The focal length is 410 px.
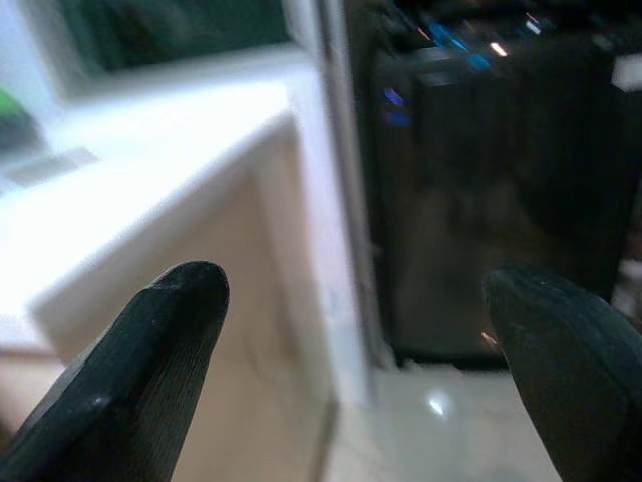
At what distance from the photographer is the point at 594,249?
92.7 cm

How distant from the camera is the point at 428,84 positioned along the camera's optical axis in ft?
2.686

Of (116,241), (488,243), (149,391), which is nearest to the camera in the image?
(149,391)

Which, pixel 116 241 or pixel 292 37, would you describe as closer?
pixel 116 241

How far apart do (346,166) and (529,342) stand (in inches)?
30.15

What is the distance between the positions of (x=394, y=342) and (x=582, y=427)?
1.137 meters

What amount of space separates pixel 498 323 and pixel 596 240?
1.001 m

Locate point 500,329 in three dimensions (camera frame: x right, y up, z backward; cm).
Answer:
(4.1, -2.1, -9.4)

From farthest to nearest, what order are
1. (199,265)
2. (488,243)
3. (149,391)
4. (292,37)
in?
(488,243) > (292,37) > (199,265) > (149,391)

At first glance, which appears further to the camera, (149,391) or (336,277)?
(336,277)

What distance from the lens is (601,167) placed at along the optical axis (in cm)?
85.1

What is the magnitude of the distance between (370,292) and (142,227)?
0.720m

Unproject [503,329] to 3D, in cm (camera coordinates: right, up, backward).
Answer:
(4.1, -2.0, -9.3)

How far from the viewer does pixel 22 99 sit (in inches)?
32.30

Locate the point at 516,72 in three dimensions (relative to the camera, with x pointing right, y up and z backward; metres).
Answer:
(0.385, 0.336, -0.817)

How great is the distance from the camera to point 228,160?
0.507m

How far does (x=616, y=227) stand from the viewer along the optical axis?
895mm

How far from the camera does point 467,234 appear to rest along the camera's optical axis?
942 millimetres

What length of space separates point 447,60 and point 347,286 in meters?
0.500

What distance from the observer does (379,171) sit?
0.888m

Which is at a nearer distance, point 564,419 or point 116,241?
point 564,419

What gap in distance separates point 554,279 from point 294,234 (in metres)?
0.706

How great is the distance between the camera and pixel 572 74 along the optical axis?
2.681 feet
